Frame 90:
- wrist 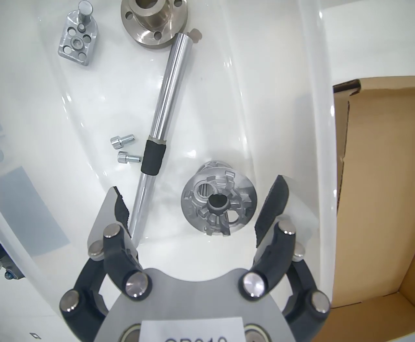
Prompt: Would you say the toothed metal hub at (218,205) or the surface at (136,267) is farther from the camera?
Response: toothed metal hub at (218,205)

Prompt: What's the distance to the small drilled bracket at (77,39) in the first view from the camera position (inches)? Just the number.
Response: 5.0

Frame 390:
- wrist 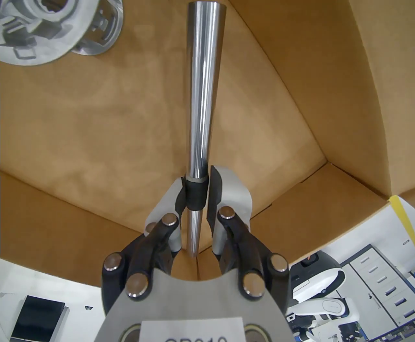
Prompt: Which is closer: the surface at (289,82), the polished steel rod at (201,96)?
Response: polished steel rod at (201,96)

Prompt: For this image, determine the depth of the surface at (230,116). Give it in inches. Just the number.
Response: 4.6

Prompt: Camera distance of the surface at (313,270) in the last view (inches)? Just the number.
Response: 39.8

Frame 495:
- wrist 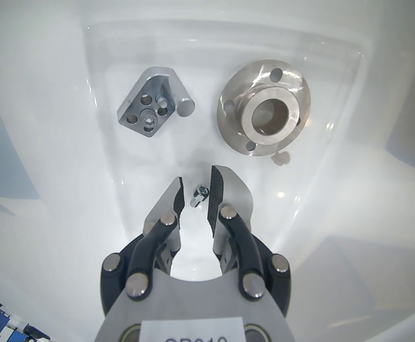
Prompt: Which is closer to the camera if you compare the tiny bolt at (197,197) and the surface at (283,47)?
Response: surface at (283,47)

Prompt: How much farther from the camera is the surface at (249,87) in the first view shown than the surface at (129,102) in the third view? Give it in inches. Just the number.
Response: 1.8

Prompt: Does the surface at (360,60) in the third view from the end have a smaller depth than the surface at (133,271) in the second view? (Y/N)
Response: N

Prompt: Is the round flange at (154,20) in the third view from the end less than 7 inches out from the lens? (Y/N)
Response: Y

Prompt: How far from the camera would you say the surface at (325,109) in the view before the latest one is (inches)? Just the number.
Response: 3.7

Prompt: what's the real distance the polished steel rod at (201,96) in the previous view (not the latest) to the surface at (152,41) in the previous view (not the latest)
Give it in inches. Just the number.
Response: 1.9

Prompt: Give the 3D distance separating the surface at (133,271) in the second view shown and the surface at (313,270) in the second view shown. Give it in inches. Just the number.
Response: 55.3

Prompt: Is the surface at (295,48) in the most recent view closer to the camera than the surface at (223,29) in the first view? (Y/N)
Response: Y

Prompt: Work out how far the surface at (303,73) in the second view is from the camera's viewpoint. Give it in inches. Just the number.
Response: 3.3

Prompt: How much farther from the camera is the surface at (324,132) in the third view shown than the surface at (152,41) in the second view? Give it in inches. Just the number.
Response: 0.9

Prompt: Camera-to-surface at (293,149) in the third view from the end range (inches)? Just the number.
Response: 6.1

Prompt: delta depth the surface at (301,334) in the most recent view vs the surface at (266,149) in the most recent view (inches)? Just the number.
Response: 6.9

